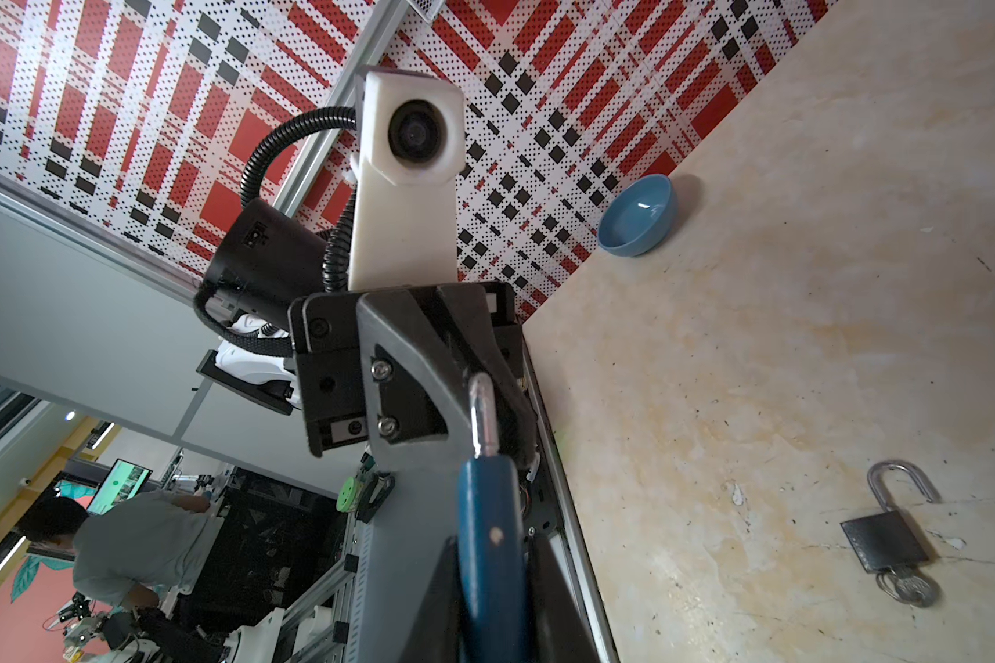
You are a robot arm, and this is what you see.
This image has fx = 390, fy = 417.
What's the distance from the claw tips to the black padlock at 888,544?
0.298m
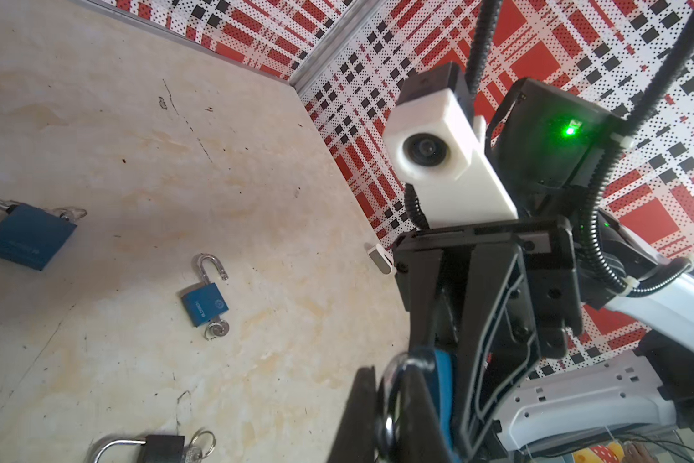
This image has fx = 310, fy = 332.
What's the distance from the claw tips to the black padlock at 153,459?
0.270m
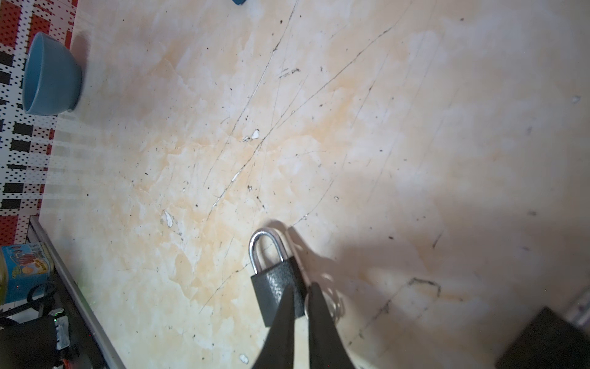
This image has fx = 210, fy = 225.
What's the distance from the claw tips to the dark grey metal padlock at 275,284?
0.025m
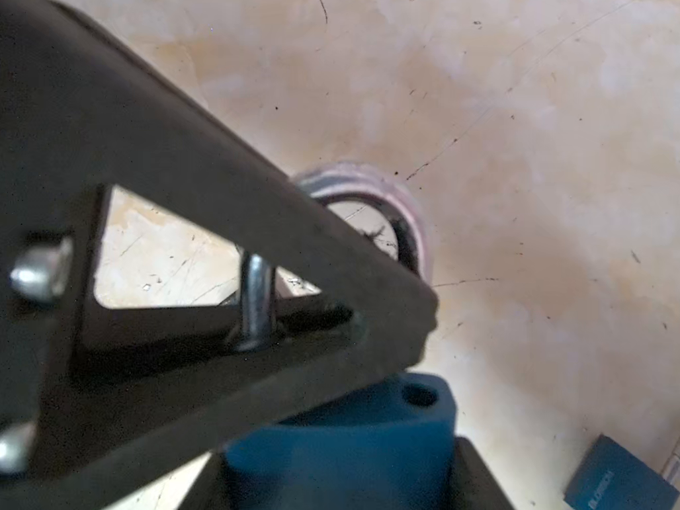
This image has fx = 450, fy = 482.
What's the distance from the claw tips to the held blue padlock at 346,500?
0.014m
